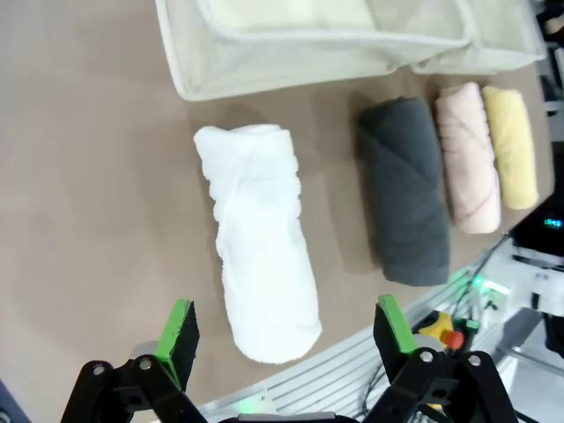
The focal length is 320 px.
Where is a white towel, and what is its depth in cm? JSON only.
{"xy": [260, 248], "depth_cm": 25.3}
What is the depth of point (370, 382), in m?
0.616
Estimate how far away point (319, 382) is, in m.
0.562
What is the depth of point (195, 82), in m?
0.260
